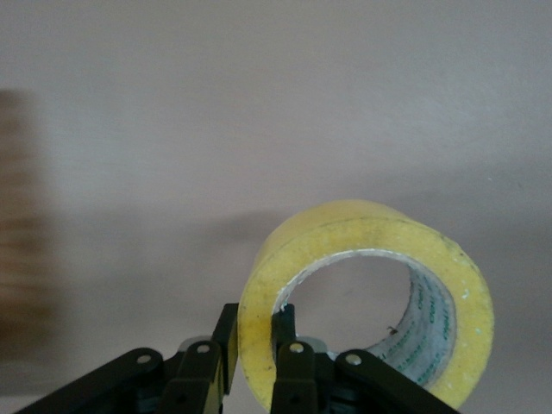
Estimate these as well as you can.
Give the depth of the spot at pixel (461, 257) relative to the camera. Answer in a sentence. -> The spot at pixel (461, 257) lies at roughly 13.4 cm from the camera.
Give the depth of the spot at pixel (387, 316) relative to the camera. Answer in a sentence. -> The spot at pixel (387, 316) lies at roughly 33.0 cm from the camera.
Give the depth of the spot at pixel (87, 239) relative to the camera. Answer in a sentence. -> The spot at pixel (87, 239) lies at roughly 30.8 cm from the camera.
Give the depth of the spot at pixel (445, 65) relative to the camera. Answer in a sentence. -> The spot at pixel (445, 65) lies at roughly 30.3 cm from the camera.
